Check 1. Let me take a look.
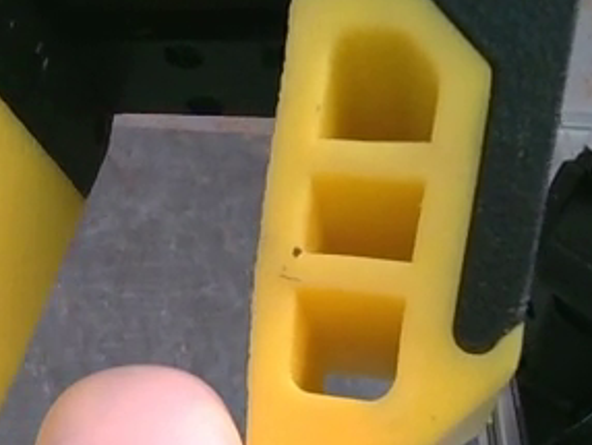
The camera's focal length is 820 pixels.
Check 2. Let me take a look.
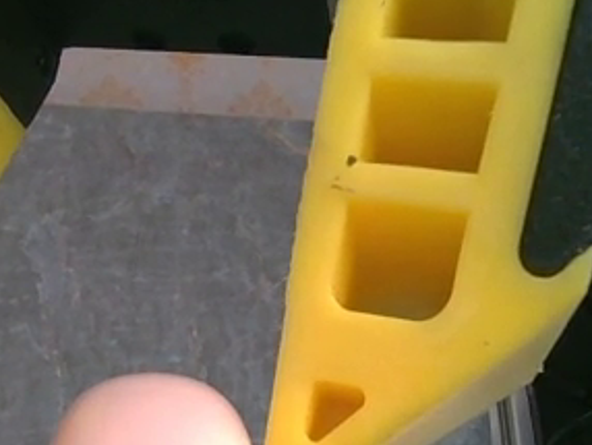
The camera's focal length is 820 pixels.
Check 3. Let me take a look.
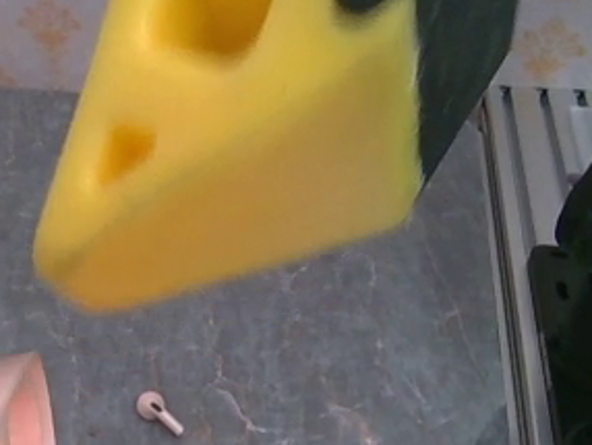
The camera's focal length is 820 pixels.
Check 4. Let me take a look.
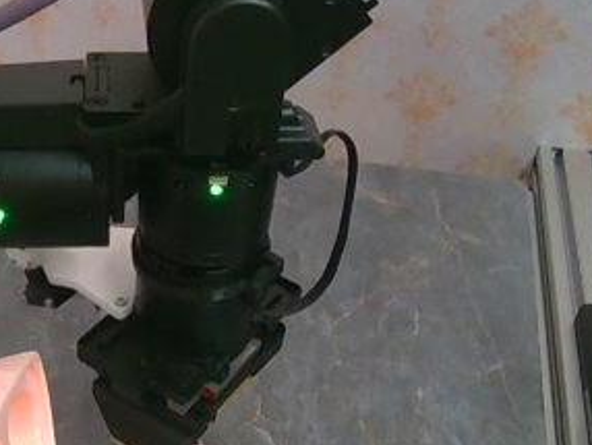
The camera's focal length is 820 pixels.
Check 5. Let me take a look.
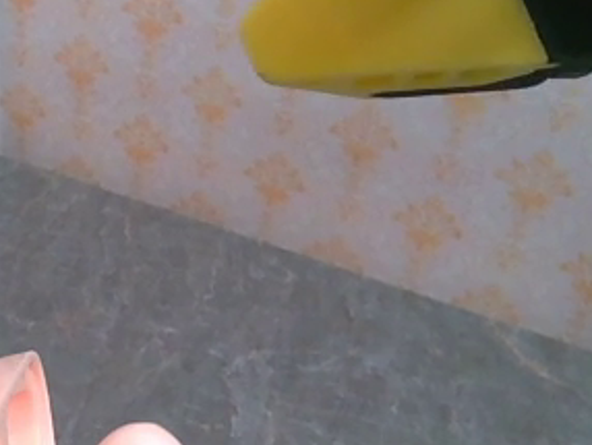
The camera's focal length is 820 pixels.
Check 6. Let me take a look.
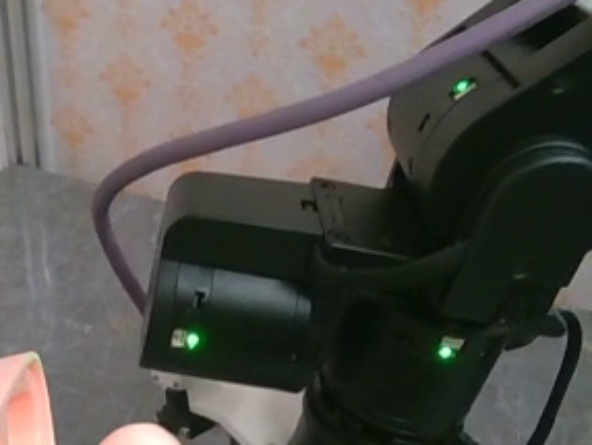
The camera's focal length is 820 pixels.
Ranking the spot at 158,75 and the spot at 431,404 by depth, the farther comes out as the spot at 158,75.
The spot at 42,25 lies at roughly 84.4 centimeters from the camera.
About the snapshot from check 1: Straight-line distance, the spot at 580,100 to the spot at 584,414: 35.2 centimeters.
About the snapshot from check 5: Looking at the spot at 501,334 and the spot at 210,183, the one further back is the spot at 210,183.
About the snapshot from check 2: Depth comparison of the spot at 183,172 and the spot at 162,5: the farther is the spot at 183,172.
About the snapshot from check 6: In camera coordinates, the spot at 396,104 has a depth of 28.6 centimeters.
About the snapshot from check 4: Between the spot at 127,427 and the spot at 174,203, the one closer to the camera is the spot at 174,203.
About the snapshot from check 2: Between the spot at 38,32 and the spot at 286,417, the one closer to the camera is the spot at 286,417.
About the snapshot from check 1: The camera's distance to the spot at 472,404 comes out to 7.8 centimeters.
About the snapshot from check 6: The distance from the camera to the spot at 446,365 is 27.6 centimeters.
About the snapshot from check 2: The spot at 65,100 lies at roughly 76.6 centimeters from the camera.
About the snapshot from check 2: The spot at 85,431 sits 6.4 centimeters from the camera.
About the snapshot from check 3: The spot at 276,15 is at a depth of 6.8 centimeters.
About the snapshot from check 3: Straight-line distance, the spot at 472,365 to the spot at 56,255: 45.4 centimeters.
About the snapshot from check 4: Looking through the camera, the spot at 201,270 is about 33.6 centimeters away.
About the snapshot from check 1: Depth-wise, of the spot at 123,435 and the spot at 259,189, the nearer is the spot at 123,435.
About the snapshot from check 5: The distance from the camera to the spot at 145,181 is 81.6 centimeters.
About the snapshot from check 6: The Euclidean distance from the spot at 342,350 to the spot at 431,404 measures 3.5 centimeters.
